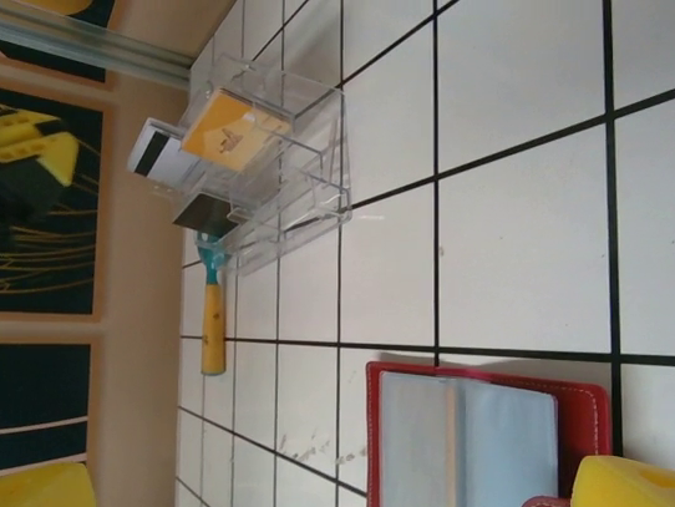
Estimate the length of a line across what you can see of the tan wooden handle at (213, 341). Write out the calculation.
Real size ≈ 9.9 cm
Edge pixels: (213, 284), (213, 374)
Apparent size = 374 - 284 = 90 px
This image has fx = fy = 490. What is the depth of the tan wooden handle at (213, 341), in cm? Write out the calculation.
Distance = focal length * real size / apparent size = 490 * 9.9 / 90 = 53.9 cm
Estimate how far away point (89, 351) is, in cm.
71.0
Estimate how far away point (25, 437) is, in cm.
66.6
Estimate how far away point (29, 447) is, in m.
0.668
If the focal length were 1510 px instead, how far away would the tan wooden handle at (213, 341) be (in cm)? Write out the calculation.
Distance = focal length * real size / apparent size = 1510 * 9.9 / 90 = 166.1 cm
